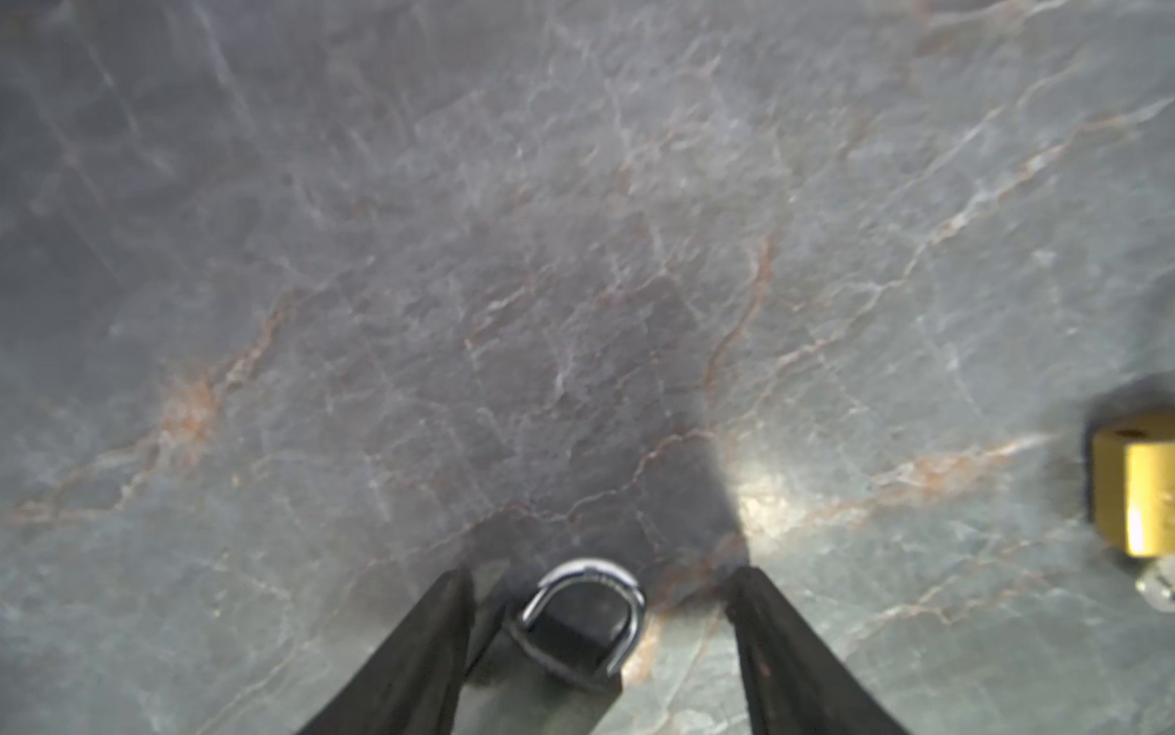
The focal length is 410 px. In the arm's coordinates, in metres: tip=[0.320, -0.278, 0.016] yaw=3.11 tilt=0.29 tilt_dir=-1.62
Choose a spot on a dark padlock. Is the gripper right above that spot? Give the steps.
Dark padlock: at (573, 656)
Where the gripper would land: (591, 591)
Error right in the image ≈ -0.005 m
Error up in the image ≈ -0.010 m
Image right, in the arm's axes = (cos(yaw), sin(yaw)) = (cos(3.11), sin(3.11)) = (-1.000, 0.032)
Image up, in the arm's axes = (-sin(yaw), cos(yaw)) = (-0.032, -1.000)
Move = error right × image right + error up × image up = -0.005 × (-1.000, 0.032) + (-0.010) × (-0.032, -1.000) = (0.005, 0.010) m
Target = tip + move = (0.320, -0.278) + (0.005, 0.010) = (0.325, -0.268) m
Distance to move = √(0.005² + 0.010²) = 0.011 m
Lined up (within 0.02 m)? 0.011 < 0.02, so yes
